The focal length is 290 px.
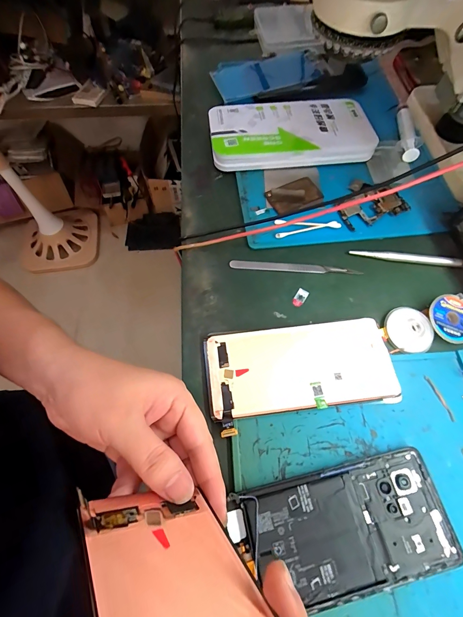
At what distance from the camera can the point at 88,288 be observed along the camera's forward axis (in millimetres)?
1193

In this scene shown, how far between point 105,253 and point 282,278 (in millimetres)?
1084

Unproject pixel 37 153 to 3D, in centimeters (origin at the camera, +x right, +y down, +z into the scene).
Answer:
(-77.0, -61.7, 116.5)

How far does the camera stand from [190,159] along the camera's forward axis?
364 millimetres

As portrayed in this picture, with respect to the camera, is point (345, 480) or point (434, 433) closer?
point (345, 480)

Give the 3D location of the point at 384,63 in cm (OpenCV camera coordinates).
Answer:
(22.9, -36.5, 43.6)

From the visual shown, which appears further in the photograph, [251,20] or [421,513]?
[251,20]

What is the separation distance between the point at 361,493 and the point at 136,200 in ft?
4.192

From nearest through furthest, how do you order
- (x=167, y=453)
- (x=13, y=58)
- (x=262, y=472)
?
(x=167, y=453)
(x=262, y=472)
(x=13, y=58)

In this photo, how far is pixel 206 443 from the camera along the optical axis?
0.646ft

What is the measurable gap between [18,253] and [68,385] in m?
1.287

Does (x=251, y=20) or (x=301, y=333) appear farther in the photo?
(x=251, y=20)

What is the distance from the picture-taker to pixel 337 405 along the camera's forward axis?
0.803 ft

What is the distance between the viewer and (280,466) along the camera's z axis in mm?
226

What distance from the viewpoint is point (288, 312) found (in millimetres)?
284

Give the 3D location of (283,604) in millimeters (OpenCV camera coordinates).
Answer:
(23, 132, 131)

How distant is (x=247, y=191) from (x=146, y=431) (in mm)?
279

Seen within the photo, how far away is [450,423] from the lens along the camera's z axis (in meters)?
0.241

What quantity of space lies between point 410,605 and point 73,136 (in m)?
1.734

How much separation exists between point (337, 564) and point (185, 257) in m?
0.279

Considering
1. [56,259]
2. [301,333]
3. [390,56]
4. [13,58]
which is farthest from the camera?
[56,259]

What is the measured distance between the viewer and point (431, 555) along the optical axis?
0.649ft

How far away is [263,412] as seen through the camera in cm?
23.9
